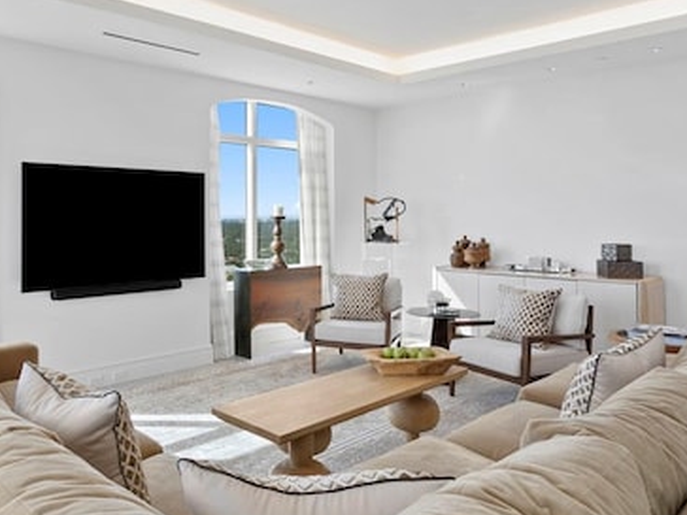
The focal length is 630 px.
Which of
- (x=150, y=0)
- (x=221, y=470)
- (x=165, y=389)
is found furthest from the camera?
(x=165, y=389)

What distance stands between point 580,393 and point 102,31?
11.7 ft

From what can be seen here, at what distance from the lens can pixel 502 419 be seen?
112 inches

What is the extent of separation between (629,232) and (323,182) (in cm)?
300

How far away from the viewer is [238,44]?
448cm

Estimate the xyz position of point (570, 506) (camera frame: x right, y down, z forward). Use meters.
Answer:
(0.34, 0.37, 1.03)

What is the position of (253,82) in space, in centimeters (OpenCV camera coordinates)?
(-85, -165, 575)

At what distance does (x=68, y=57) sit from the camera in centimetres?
448

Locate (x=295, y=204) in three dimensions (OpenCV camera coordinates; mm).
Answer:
(-543, -584, 6847)

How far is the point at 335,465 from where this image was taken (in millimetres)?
3438

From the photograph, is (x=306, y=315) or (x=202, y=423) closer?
(x=202, y=423)

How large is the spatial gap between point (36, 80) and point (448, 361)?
135 inches

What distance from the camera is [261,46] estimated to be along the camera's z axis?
464 centimetres

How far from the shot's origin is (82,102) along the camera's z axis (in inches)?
181

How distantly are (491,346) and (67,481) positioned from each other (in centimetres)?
373

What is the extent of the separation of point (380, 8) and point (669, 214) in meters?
2.97

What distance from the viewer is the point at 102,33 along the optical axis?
406cm

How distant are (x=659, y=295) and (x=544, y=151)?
5.25 ft

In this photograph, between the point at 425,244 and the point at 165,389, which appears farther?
the point at 425,244

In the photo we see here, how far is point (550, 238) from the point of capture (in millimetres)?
6175

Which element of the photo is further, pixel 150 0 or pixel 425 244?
pixel 425 244

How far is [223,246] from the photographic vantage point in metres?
5.99

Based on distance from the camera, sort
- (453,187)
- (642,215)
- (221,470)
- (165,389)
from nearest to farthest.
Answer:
1. (221,470)
2. (165,389)
3. (642,215)
4. (453,187)
